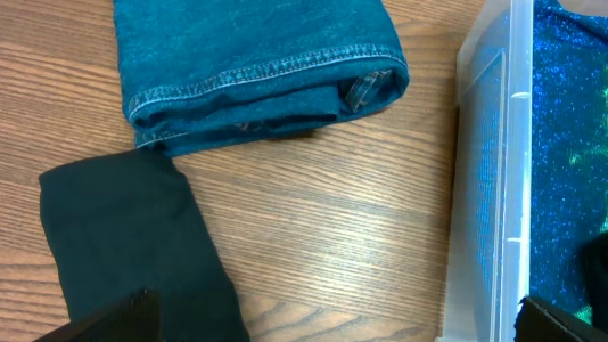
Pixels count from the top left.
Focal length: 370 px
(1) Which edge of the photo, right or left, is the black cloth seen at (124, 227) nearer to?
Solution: Left.
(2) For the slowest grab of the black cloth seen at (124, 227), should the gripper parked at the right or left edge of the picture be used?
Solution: Right.
